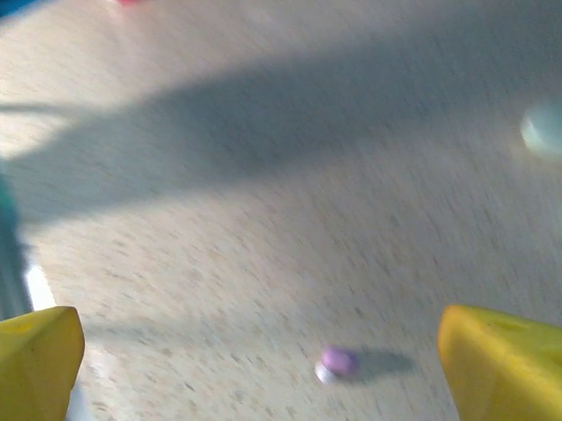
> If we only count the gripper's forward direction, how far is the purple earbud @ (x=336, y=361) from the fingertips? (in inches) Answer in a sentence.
Projected onto the approach axis, the distance from the fingertips to the purple earbud @ (x=336, y=361) comes to 4.4 in.
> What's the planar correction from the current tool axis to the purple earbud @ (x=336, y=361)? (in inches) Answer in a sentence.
The in-plane displacement from the gripper axis to the purple earbud @ (x=336, y=361) amounts to 2.0 in right and 5.9 in down.
